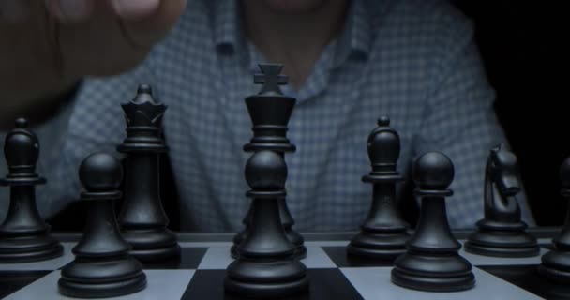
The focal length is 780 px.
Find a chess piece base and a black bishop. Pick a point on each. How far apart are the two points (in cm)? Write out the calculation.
Chess piece base: pixel (433, 273), depth ≈ 28.9 cm
Black bishop: pixel (382, 206), depth ≈ 36.3 cm
Gap in the image plane ≈ 2.2 cm
Depth gap = 36.3 - 28.9 = 7.4 cm
Total distance = √(gap in the image plane² + depth gap²) = √(2.2² + 7.4²) = 7.7 cm
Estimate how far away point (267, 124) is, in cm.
34.2
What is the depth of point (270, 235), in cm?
29.7
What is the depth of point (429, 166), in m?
0.304
